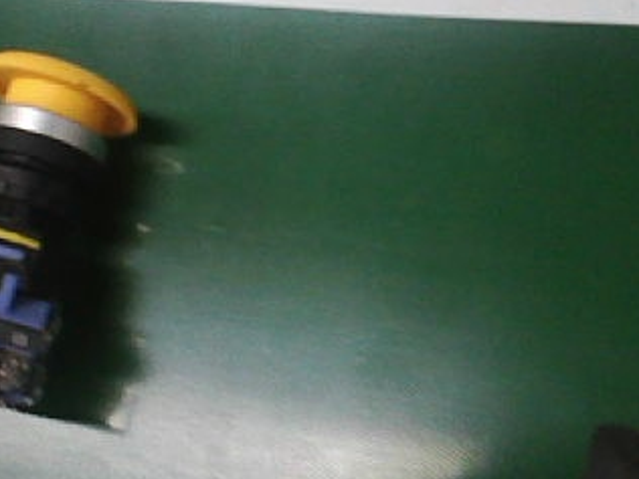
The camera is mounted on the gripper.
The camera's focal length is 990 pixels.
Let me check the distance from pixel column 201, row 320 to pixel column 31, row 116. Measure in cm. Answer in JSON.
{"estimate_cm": 6.3}
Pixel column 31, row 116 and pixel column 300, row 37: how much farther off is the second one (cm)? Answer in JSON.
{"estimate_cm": 3.9}
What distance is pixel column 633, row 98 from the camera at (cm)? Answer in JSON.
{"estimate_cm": 23.5}
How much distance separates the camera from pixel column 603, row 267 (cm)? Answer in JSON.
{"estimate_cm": 22.7}
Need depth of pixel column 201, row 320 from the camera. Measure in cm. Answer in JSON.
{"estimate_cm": 23.7}
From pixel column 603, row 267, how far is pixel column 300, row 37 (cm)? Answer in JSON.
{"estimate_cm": 9.1}
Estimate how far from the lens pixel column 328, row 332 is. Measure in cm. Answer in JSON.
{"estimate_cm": 23.2}
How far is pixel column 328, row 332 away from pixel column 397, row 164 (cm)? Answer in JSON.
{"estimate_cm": 4.3}
